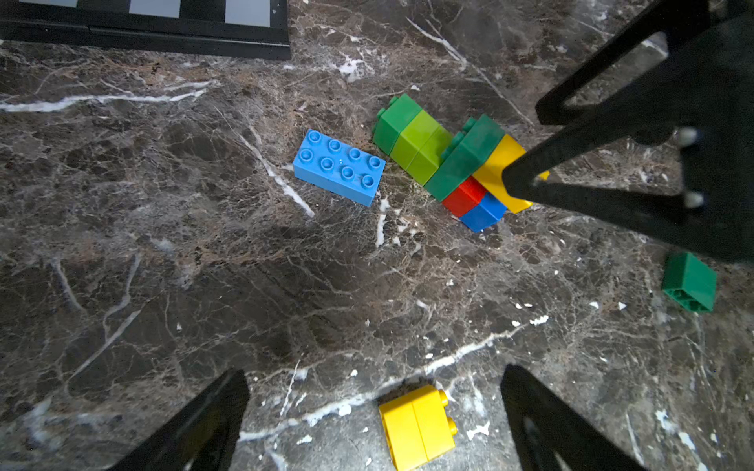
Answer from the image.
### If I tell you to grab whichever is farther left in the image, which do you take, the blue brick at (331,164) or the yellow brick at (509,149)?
The blue brick

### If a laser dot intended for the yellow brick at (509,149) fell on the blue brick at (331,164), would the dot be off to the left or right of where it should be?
Left

